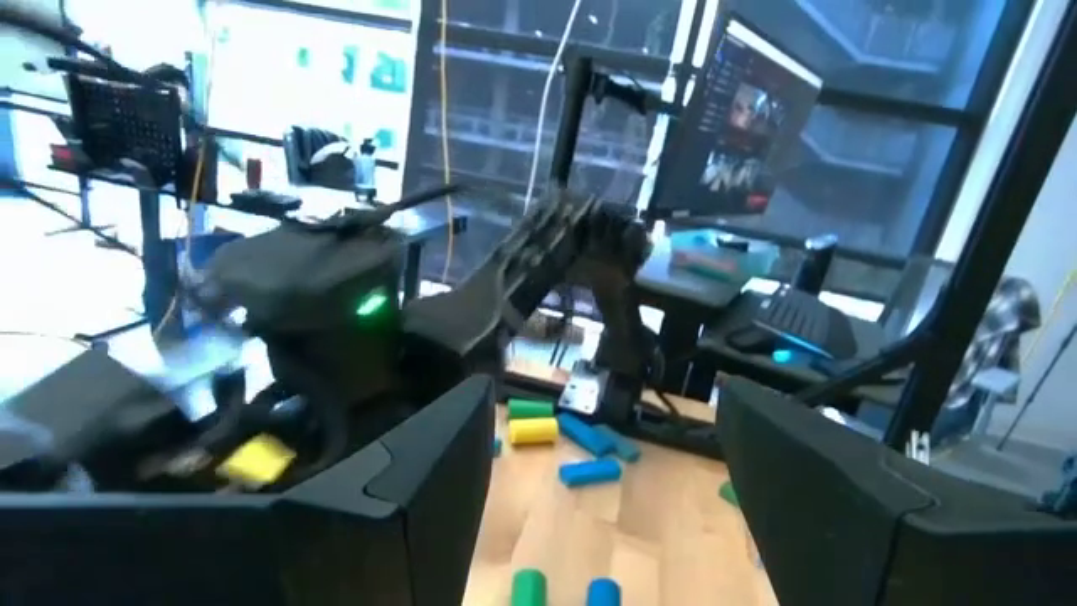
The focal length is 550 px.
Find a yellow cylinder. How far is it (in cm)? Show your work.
Location: (529, 430)
Opposite edges: (508, 432), (557, 430)
Apparent span = √((557 − 508)² + (432 − 430)²) = 49 px
True span ≈ 6.4 cm
Distance = focal length × true span / apparent span = 550 × 6.4 / 49 = 71.8 cm
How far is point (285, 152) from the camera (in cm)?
296.3
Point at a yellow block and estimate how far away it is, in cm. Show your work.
Location: (259, 460)
Opposite edges: (238, 446), (273, 480)
Apparent span = √((273 − 238)² + (480 − 446)²) = 49 px
True span ≈ 2.0 cm
Distance = focal length × true span / apparent span = 550 × 2.0 / 49 = 22.4 cm
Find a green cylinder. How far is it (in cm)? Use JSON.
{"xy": [529, 581], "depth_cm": 45.0}
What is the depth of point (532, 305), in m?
0.394
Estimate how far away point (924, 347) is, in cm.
64.5
